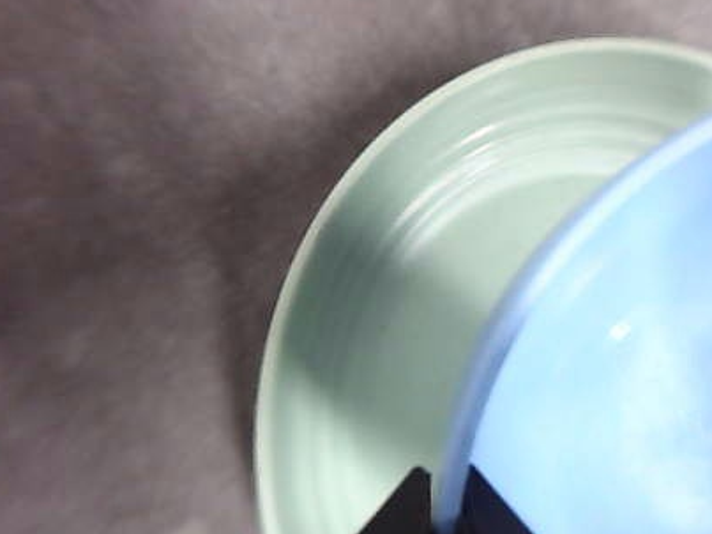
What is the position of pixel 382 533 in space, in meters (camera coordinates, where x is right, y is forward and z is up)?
(0.003, 0.098, -0.033)

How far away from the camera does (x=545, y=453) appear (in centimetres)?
15.0

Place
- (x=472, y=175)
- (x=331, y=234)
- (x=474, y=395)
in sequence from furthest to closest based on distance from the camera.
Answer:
(x=472, y=175) > (x=331, y=234) > (x=474, y=395)

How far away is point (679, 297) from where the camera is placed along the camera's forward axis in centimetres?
15.0

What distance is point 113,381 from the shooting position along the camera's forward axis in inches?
7.82

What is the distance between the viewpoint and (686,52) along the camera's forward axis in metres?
0.214

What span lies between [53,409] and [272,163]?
0.079 m

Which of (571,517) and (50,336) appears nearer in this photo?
(571,517)

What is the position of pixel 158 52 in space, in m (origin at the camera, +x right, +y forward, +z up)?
(-0.049, 0.213, 0.054)

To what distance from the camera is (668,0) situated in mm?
247

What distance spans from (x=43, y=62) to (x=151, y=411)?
0.088 metres

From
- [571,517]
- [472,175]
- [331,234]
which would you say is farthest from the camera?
[472,175]

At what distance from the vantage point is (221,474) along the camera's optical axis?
20.0 cm

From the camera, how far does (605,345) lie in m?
0.152

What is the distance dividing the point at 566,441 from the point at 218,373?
0.300ft

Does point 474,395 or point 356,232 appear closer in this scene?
point 474,395

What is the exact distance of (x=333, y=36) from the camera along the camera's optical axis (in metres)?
0.223

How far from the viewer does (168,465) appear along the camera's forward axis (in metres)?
0.198

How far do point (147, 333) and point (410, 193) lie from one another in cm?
7.4

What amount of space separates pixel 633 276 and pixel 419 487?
0.207ft

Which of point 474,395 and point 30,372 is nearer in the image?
point 474,395

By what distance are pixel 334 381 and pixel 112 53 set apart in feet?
0.322

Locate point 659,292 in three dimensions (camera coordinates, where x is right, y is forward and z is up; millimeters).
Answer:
(58, 149, -5)
